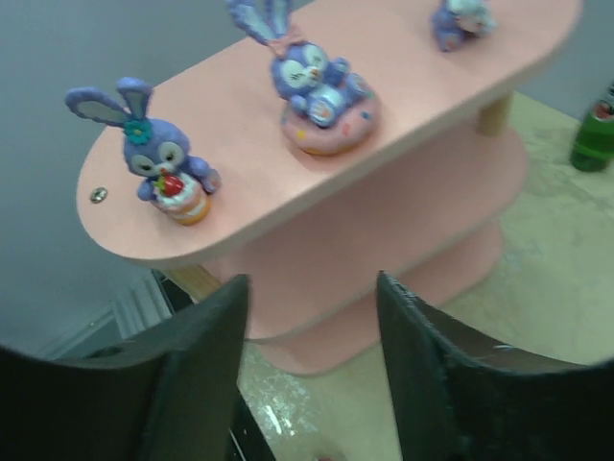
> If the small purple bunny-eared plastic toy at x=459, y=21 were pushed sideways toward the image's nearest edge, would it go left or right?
Right
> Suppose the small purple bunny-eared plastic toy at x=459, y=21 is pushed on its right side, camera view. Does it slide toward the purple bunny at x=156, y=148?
Yes
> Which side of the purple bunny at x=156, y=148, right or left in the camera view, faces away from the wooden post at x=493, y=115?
Left
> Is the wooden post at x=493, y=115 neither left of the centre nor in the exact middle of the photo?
Yes
